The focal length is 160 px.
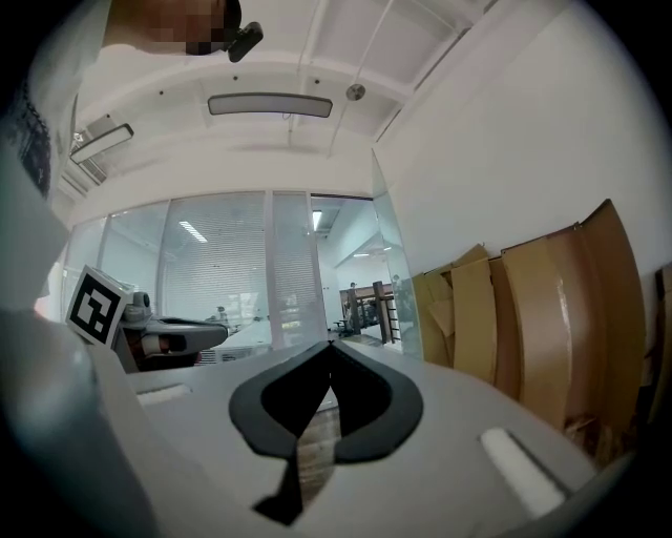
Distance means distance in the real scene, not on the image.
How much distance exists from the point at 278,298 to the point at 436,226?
63.94 inches

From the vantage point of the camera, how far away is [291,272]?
1.403m

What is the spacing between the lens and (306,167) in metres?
1.706

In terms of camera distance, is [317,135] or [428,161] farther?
[317,135]

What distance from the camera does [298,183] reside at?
1.625 metres

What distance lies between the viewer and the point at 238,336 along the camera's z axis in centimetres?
112.2

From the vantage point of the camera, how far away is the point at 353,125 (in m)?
2.017

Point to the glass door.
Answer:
(390, 278)

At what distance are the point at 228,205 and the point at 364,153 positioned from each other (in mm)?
1994

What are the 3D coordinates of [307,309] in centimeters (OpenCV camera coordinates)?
(-24.9, 40.9, 137.3)

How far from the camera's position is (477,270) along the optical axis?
2.805 feet

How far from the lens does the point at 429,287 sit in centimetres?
130.5

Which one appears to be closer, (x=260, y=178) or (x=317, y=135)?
(x=260, y=178)

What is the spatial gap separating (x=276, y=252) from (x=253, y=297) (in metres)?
0.449

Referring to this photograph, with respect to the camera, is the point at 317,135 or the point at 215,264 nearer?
the point at 215,264

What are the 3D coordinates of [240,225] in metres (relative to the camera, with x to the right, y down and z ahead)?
(-0.879, -0.358, 1.338)

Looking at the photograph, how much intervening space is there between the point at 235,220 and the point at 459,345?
2091mm

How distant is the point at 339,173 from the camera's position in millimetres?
1837
